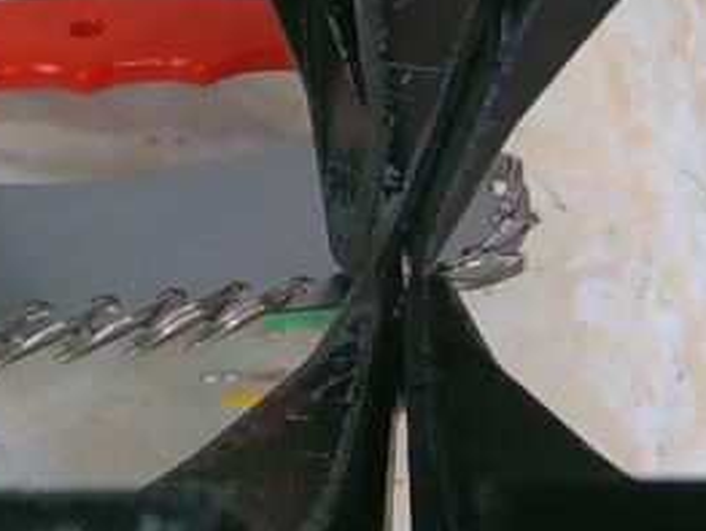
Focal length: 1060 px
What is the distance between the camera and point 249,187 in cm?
23.6 centimeters
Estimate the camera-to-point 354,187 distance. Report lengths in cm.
14.7 centimeters
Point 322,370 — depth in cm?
10.7 centimeters
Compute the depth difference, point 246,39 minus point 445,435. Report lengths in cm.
13.7 centimeters
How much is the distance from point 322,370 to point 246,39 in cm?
13.5 centimeters
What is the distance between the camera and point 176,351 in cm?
23.5 centimeters
